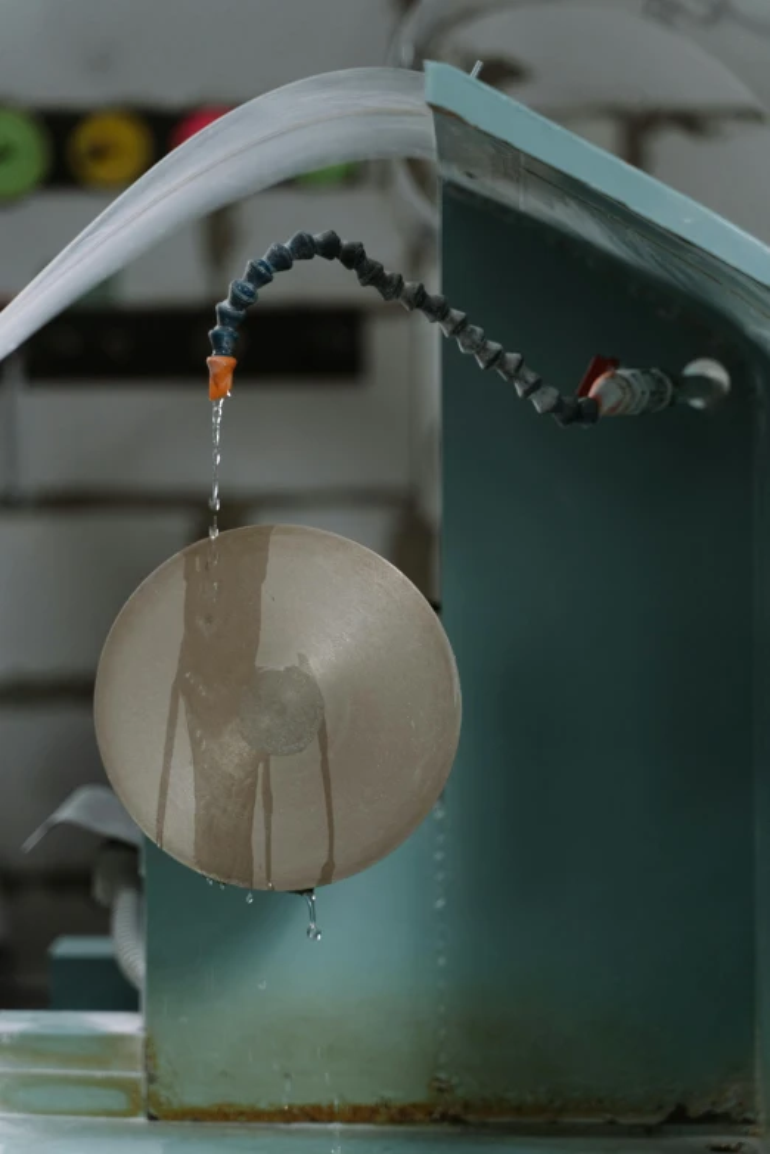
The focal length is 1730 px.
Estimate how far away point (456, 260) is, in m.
1.040
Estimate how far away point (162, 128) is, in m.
1.468
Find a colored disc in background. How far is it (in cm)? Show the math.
Location: (109, 149)
Endpoints: (70, 162), (151, 136)
Size in the image = sqrt((151 - 70)^2 + (162 - 136)^2) = 85 px
True size: about 7.3 cm
Distance from the camera = focal length * true size / size in the image = 1730 * 7.3 / 85 = 148.6 cm
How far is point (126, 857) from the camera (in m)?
1.326
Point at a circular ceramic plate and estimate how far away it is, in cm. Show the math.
Location: (276, 706)
Endpoints: (117, 621), (438, 792)
Size in the image = sqrt((438 - 117)^2 + (792 - 621)^2) = 364 px
True size: about 19.3 cm
Distance from the camera = focal length * true size / size in the image = 1730 * 19.3 / 364 = 91.7 cm
